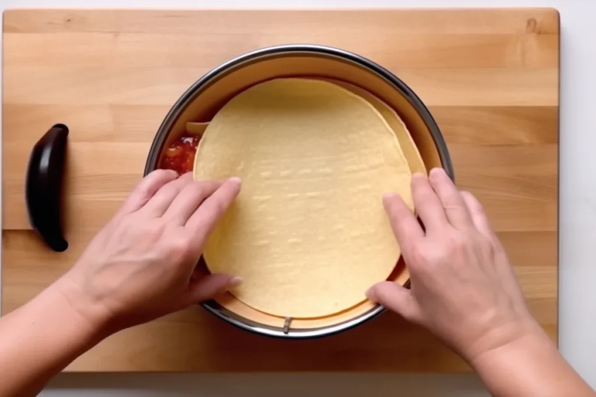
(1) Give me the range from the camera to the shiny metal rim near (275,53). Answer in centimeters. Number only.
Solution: 76.0
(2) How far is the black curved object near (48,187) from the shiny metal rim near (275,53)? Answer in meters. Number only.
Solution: 0.231
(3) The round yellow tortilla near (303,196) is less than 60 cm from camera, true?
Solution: no
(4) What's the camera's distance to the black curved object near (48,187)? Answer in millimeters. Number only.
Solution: 805
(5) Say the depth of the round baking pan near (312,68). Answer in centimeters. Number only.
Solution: 79.8
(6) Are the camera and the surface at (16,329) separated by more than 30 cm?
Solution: yes
